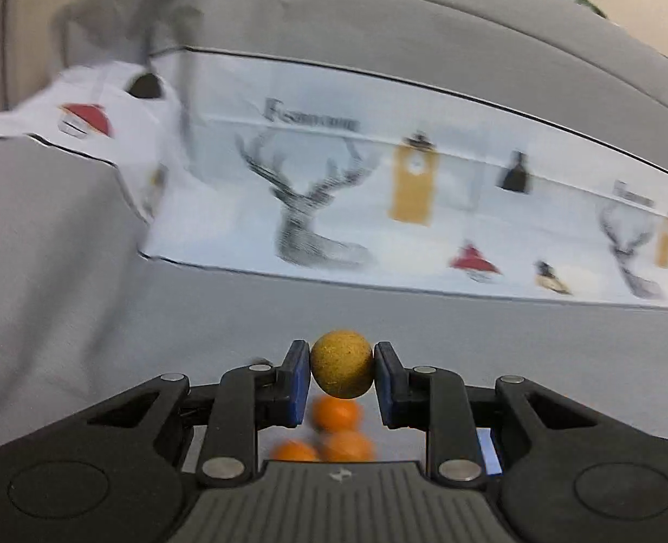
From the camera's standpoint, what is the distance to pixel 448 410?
3.30 inches

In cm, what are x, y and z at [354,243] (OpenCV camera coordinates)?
(2.8, -3.8, 55.6)

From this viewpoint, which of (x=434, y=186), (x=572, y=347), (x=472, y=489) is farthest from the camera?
(x=434, y=186)

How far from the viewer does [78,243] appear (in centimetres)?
30.4

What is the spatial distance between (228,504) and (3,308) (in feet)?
0.925

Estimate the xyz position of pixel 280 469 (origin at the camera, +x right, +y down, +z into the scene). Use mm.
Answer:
(-9, 34, 63)

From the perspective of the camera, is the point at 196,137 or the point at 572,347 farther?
the point at 196,137

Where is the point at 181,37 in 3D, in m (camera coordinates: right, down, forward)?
(-0.206, -0.308, 0.445)

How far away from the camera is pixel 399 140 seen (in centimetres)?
54.9

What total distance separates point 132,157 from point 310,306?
0.271 m

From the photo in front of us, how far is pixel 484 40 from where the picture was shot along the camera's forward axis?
485 mm

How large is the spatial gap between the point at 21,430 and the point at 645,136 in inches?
37.28

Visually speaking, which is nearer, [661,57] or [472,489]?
[472,489]

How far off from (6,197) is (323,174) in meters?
0.407

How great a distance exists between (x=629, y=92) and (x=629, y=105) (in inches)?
0.91

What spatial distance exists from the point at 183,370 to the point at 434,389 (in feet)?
1.078

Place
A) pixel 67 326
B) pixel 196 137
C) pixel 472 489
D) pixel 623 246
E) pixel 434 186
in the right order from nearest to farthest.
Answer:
pixel 472 489 < pixel 67 326 < pixel 196 137 < pixel 434 186 < pixel 623 246

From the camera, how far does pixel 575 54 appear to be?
49.2 cm

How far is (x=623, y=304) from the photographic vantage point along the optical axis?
0.548 metres

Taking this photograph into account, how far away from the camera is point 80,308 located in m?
0.297

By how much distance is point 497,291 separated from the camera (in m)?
0.531

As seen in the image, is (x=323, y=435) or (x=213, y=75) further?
(x=213, y=75)

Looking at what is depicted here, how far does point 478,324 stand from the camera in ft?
1.571
